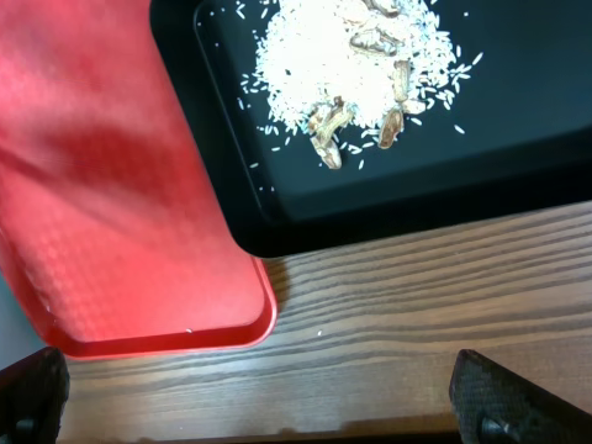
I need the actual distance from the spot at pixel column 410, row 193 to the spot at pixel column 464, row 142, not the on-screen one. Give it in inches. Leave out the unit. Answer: 1.8
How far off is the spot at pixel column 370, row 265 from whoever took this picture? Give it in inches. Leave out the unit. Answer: 12.1
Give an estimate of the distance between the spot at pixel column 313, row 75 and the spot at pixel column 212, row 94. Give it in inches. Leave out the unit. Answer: 2.8
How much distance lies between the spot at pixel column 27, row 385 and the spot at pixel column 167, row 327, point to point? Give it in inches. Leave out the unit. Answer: 12.9
